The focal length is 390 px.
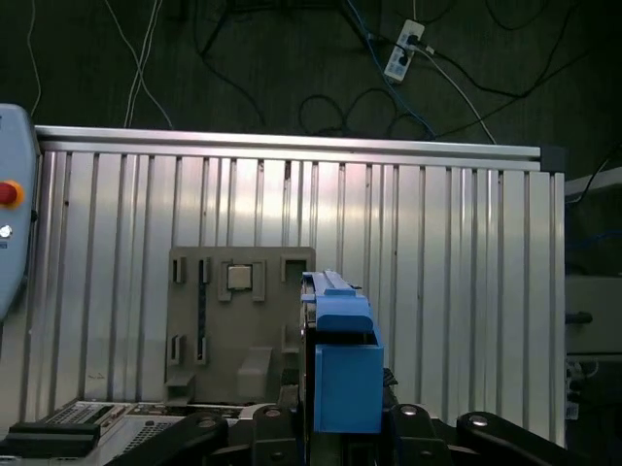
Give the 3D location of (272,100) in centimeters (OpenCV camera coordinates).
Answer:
(-13.3, -50.6, 141.9)

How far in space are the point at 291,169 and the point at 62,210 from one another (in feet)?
1.102

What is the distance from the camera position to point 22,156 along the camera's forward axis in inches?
20.26

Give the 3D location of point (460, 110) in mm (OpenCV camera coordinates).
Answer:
(569, -479, 1441)

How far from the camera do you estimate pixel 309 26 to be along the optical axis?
1.426 m

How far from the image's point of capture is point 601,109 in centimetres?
145.2

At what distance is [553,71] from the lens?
146.0 cm

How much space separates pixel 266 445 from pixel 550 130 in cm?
170.1

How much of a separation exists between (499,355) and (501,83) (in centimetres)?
125.6

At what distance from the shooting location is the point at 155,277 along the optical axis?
21.68 inches

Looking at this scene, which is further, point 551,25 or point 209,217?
point 551,25

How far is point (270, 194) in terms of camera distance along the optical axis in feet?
1.848

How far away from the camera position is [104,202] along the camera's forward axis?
55.5cm

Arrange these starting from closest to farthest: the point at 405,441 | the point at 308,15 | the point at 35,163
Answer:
the point at 405,441 < the point at 35,163 < the point at 308,15

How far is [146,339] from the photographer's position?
0.545 meters

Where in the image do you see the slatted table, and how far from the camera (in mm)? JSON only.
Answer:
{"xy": [437, 244], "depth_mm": 567}

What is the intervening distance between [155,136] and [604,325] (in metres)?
1.175

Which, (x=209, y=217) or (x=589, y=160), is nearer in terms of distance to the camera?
(x=209, y=217)
